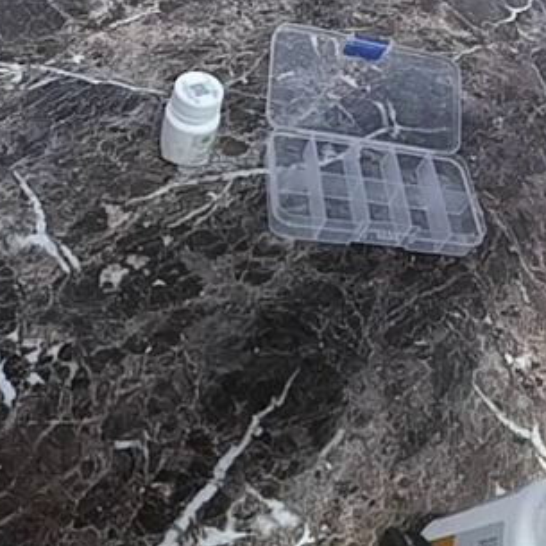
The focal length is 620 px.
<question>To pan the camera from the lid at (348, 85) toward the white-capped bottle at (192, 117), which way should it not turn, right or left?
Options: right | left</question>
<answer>right</answer>
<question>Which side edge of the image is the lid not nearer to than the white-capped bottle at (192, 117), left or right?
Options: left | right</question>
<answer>left</answer>
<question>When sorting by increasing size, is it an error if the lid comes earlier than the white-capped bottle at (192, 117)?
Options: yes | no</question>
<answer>yes</answer>
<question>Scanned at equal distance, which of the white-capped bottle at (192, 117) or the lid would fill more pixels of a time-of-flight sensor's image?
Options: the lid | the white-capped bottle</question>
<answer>the lid</answer>
